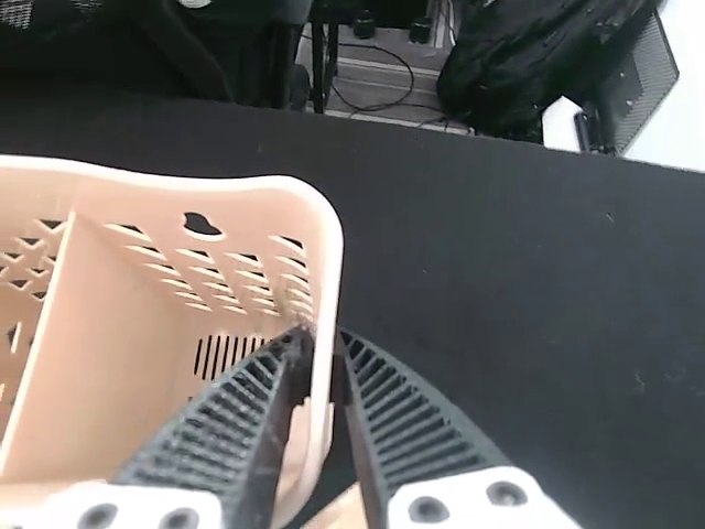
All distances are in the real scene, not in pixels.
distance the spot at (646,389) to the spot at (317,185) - 21.7 centimeters
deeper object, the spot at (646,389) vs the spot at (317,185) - the spot at (317,185)
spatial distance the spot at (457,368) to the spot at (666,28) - 56.2 centimeters
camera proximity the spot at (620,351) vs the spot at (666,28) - the spot at (620,351)
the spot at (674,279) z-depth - 29.2 centimeters
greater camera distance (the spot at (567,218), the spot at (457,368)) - the spot at (567,218)
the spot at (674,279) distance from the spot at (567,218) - 6.8 centimeters
